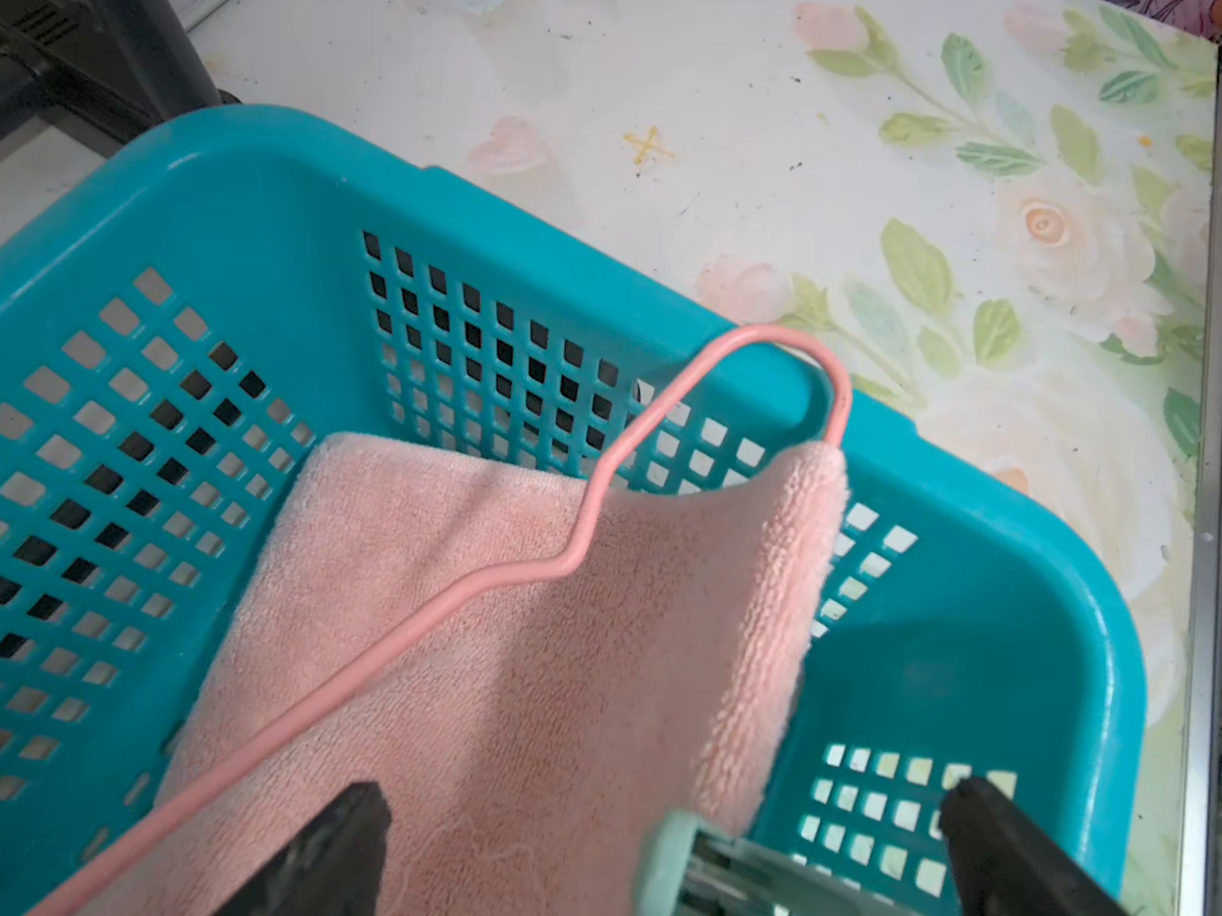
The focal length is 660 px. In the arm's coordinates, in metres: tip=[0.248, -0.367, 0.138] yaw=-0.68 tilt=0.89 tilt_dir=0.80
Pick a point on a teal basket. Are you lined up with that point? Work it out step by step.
Teal basket: pixel (19, 502)
Going straight down, the gripper lands at: (631, 789)
Offset right in the picture ~ -0.155 m
Offset up in the picture ~ 0.063 m
Picture right, in the arm's axes = (cos(yaw), sin(yaw)) = (cos(-0.68), sin(-0.68)) = (0.778, -0.629)
Picture up, in the arm's axes = (-sin(yaw), cos(yaw)) = (0.629, 0.778)
Move = offset right * picture right + offset up * picture up = -0.155 * (0.778, -0.629) + 0.063 * (0.629, 0.778) = (-0.081, 0.147) m
New position = tip + move = (0.248, -0.367) + (-0.081, 0.147) = (0.167, -0.220) m
Length of the move = sqrt((-0.081)**2 + 0.147**2) = 0.168 m
Lined up (within 0.02 m)? 0.168 >= 0.02, so no
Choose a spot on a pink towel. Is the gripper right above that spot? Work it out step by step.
Pink towel: pixel (587, 706)
Going straight down, the gripper lands at: (631, 789)
Offset right in the picture ~ -0.015 m
Offset up in the picture ~ 0.020 m
Picture right, in the arm's axes = (cos(yaw), sin(yaw)) = (cos(-0.68), sin(-0.68)) = (0.778, -0.629)
Picture up, in the arm's axes = (-sin(yaw), cos(yaw)) = (0.629, 0.778)
Move = offset right * picture right + offset up * picture up = -0.015 * (0.778, -0.629) + 0.020 * (0.629, 0.778) = (0.001, 0.025) m
New position = tip + move = (0.248, -0.367) + (0.001, 0.025) = (0.249, -0.342) m
Length of the move = sqrt(0.001**2 + 0.025**2) = 0.025 m
Lined up (within 0.02 m)? 0.025 >= 0.02, so no
